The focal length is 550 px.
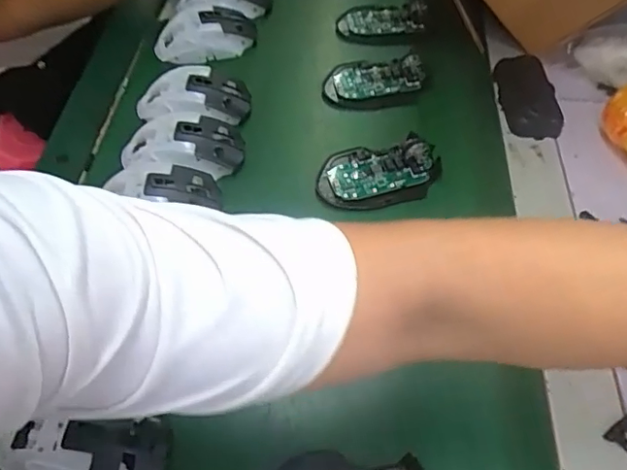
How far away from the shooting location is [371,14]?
64.8 centimetres

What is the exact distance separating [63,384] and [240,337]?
0.07 metres

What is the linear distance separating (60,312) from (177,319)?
4.3 centimetres

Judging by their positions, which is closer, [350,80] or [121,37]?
[350,80]

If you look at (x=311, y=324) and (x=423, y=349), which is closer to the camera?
(x=311, y=324)

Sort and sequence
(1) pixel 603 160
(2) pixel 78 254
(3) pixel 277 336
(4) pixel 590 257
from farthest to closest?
(1) pixel 603 160 → (4) pixel 590 257 → (3) pixel 277 336 → (2) pixel 78 254

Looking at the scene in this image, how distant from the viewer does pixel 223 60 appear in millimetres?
619

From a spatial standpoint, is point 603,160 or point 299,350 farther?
point 603,160

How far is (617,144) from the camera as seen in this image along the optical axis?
51.8 cm

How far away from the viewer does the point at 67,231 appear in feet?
0.67

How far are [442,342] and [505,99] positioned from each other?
380 millimetres

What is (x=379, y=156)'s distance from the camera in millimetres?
524

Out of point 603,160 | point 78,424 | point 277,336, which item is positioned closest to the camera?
point 277,336

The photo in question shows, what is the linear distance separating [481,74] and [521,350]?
14.52 inches

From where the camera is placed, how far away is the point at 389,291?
10.32 inches

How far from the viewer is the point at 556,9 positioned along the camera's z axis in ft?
1.97

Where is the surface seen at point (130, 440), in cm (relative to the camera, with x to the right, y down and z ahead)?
(-12.0, 13.4, 36.1)

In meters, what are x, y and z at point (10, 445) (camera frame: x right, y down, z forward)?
(-0.201, 0.139, 0.367)

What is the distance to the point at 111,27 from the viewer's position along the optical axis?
0.66 m

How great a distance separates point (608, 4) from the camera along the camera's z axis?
573 millimetres

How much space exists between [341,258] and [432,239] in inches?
1.91

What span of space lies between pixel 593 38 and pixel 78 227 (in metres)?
0.56

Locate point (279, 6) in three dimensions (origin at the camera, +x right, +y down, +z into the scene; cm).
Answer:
(-4.3, -28.8, 69.7)
